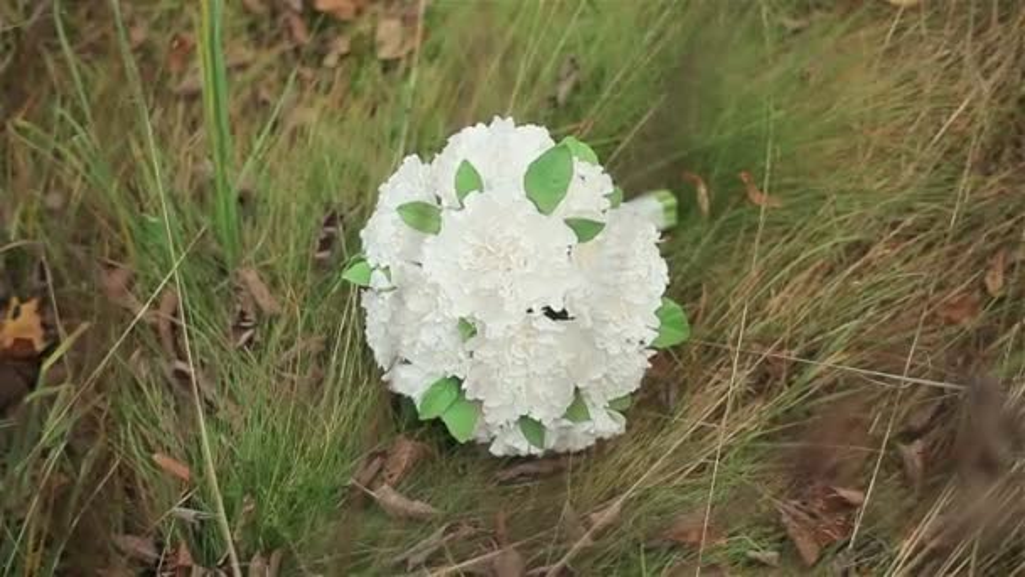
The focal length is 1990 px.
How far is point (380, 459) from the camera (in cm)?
136.7
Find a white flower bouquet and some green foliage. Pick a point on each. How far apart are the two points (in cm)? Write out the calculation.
White flower bouquet: pixel (516, 291), depth ~ 125.1 cm
Green foliage: pixel (548, 177), depth ~ 126.6 cm
Gap across the image ~ 7.5 cm
Depth gap = 126.6 - 125.1 = 1.5 cm
Straight-line distance = sqrt(gap across the image**2 + depth gap**2) = sqrt(7.5**2 + 1.5**2) = 7.6 cm
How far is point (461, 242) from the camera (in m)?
1.253
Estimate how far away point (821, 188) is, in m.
1.493
